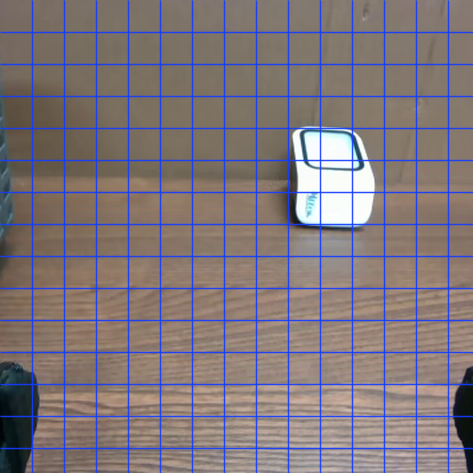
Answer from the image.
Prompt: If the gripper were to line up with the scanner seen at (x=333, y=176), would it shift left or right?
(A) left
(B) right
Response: B

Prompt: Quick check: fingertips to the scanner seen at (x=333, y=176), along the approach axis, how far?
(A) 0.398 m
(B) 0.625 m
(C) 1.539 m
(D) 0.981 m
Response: A

